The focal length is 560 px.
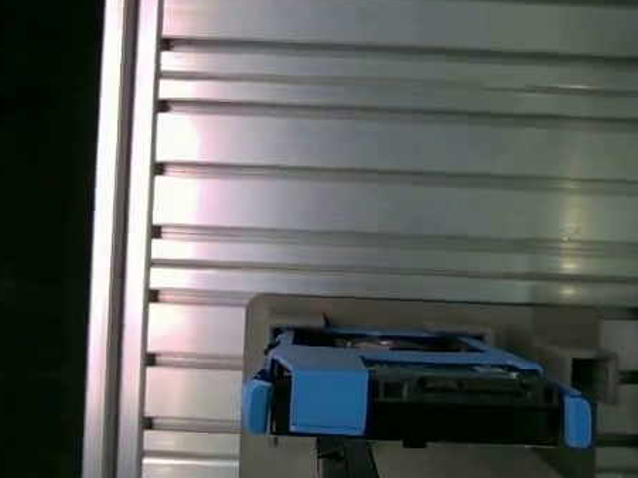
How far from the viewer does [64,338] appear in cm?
111.7

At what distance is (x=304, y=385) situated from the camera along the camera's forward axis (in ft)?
0.621

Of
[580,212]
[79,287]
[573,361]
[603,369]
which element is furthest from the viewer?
[79,287]

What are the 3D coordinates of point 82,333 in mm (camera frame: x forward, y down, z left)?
(1116, 190, 476)

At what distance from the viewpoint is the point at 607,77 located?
356 millimetres

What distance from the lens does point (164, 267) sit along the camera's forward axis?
13.70 inches

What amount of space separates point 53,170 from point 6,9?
35.5cm

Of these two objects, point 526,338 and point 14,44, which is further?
point 14,44

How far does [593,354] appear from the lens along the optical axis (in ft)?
1.007

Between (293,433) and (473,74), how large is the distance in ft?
0.851

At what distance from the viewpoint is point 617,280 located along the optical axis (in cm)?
35.2

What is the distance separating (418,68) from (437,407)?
0.760 ft

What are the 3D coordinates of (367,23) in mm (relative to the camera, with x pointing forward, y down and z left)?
(354, -136, -30)

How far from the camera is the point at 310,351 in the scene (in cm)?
23.1

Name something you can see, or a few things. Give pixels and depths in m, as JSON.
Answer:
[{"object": "disk", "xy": [415, 399], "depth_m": 0.194}]

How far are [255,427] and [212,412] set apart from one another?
175 millimetres

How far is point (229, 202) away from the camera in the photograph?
0.350 meters
